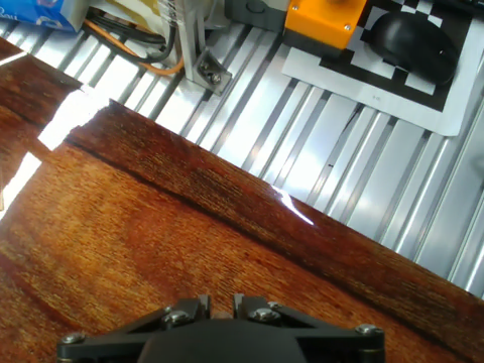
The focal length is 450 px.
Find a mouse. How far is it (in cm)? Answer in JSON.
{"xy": [408, 40], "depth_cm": 50.6}
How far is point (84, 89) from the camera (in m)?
0.516
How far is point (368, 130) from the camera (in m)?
0.516
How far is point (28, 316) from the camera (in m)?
0.453
